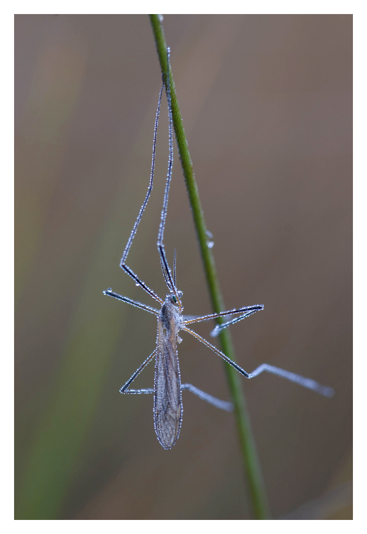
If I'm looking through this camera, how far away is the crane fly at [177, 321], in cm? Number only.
5.7
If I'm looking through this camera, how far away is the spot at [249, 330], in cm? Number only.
8.3
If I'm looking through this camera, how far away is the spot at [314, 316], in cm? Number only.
8.3
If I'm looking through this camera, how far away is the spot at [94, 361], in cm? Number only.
6.7
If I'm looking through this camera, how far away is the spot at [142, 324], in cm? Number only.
7.8
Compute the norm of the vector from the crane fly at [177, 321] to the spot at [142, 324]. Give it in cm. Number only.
2.2
